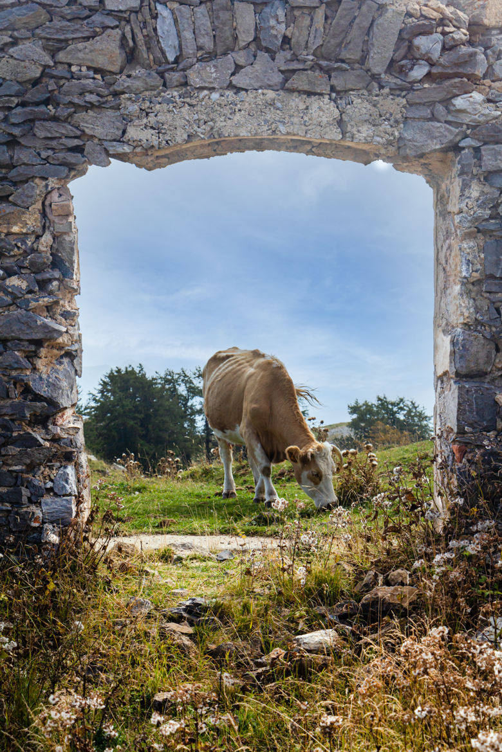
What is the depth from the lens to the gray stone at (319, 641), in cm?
314.6
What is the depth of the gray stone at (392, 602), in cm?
346.1
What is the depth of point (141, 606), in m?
3.727
